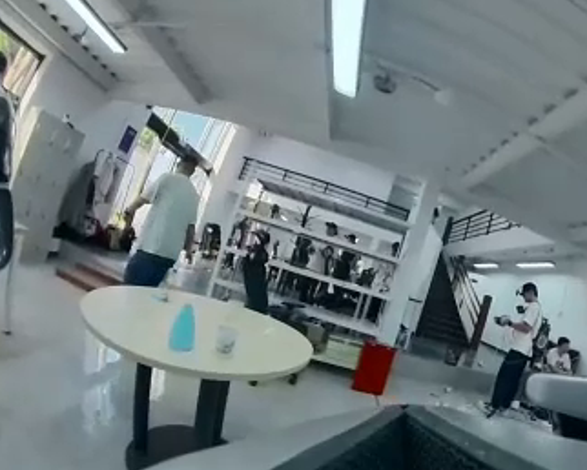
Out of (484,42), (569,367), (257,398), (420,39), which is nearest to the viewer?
(484,42)

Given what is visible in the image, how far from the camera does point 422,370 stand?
3078mm

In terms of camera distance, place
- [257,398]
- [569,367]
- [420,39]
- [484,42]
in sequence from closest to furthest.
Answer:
[484,42] → [420,39] → [257,398] → [569,367]

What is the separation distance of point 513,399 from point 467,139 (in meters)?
3.36

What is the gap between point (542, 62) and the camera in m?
1.19

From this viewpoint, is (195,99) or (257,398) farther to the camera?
(195,99)

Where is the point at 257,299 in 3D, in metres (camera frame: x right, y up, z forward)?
(-0.337, -0.578, 2.558)

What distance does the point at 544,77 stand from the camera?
1272 millimetres

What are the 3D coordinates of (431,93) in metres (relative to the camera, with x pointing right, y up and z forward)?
(1.118, 1.309, 2.133)

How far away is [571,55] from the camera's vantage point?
3.253 ft

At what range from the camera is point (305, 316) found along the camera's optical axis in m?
2.88

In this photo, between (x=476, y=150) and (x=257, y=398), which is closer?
(x=257, y=398)

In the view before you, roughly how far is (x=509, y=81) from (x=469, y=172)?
1667mm

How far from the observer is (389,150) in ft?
11.20

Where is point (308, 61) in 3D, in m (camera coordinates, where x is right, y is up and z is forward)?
(0.052, 1.628, 2.471)

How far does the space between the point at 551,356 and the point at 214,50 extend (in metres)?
5.94

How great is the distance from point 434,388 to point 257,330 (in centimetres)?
280.9

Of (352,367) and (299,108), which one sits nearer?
(352,367)

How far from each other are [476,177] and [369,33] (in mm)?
2045

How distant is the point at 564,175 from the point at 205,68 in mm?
4274

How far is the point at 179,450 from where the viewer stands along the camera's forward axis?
1219mm

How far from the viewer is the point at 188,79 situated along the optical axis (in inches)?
135.69

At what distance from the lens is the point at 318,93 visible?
2.93m
